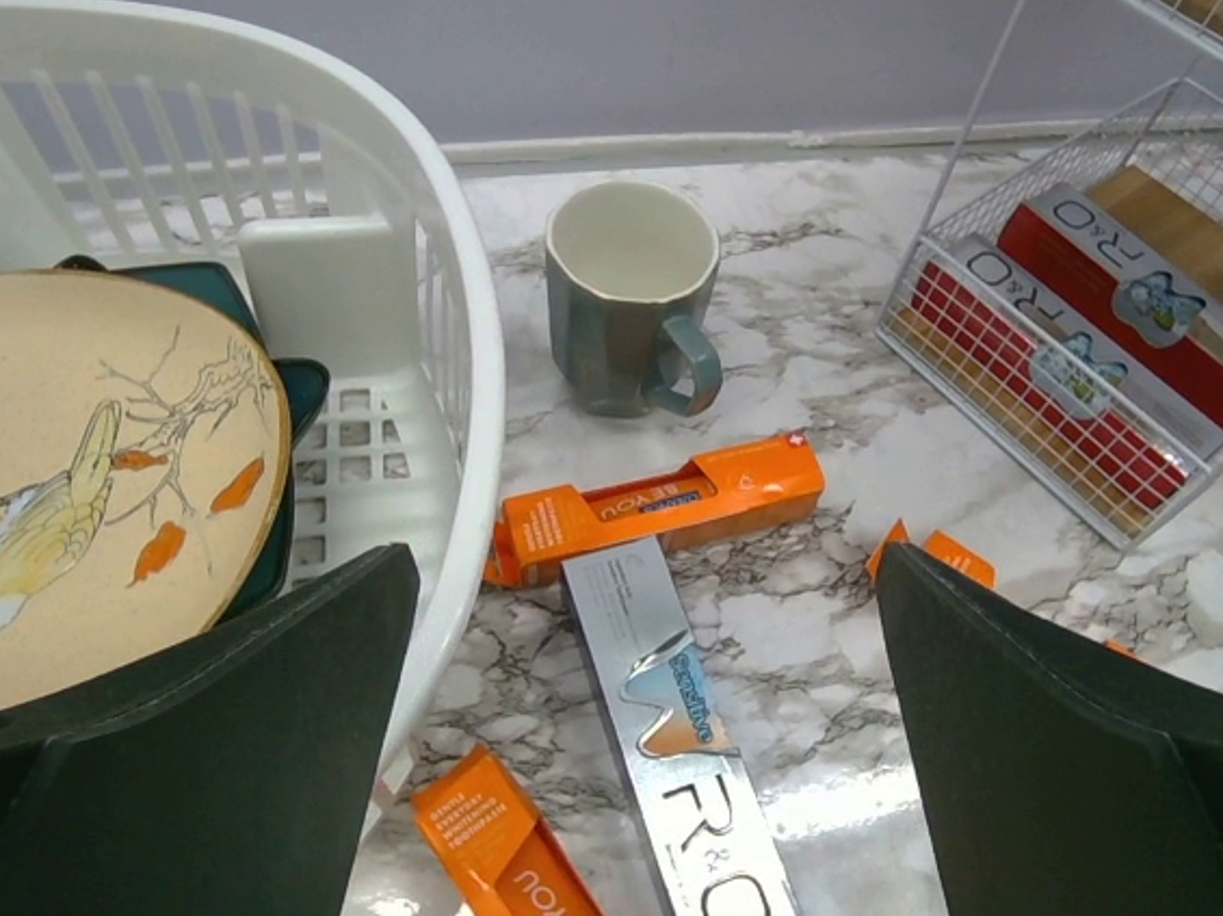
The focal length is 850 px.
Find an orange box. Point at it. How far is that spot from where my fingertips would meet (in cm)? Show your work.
Where the fingertips would meet: at (638, 563), depth ≈ 14.9 cm
Orange box: at (488, 834), depth ≈ 32.9 cm
Forward = object depth - fingertip depth = 32.9 - 14.9 = 18.0 cm
Right of the fingertips ≈ -6.6 cm
Down from the fingertips ≈ 12.9 cm
Distance = sqrt(forward^2 + right^2 + down^2) = sqrt(18.0^2 + (-6.6)^2 + 12.9^2) = 23.1 cm
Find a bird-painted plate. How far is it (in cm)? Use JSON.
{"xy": [133, 414], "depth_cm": 36.2}
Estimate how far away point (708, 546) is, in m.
0.445
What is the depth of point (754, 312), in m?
0.536
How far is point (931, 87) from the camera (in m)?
0.648
